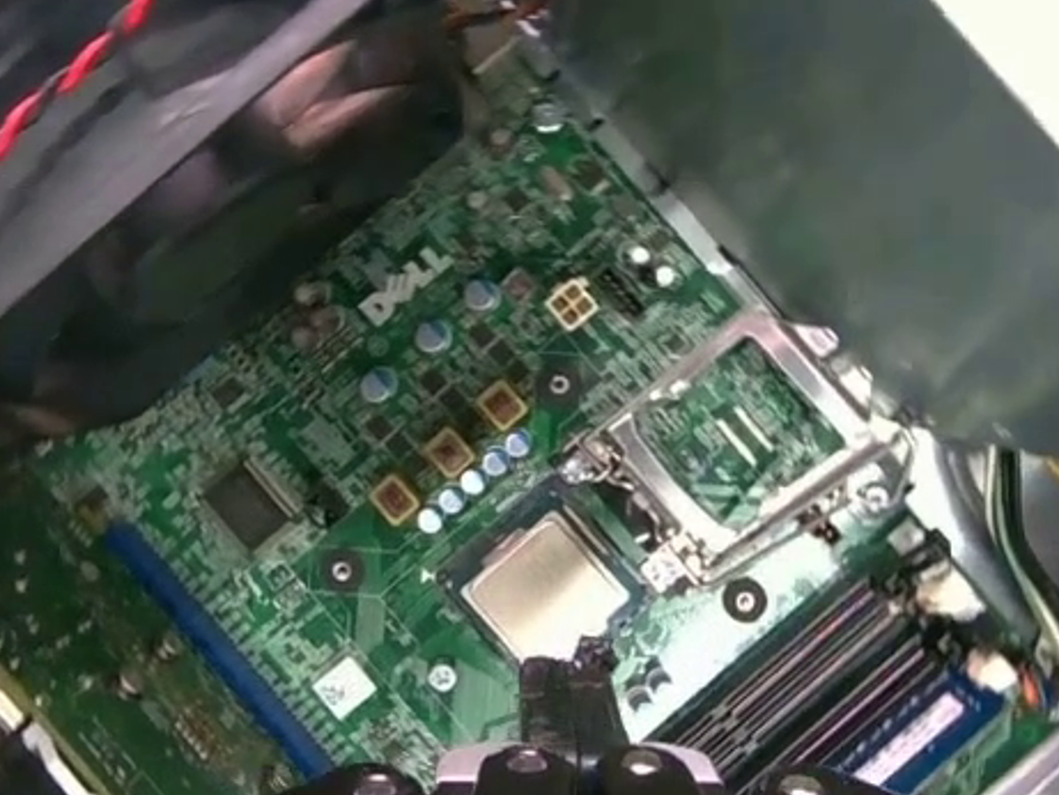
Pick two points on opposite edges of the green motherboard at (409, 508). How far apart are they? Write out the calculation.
Actual size: about 18.2 cm
Opposite edges: (62, 747), (731, 289)
Apparent size = sqrt((731 - 62)^2 + (747 - 289)^2) = 811 px
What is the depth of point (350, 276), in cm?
24.1
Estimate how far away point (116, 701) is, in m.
0.186
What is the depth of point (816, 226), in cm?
17.9
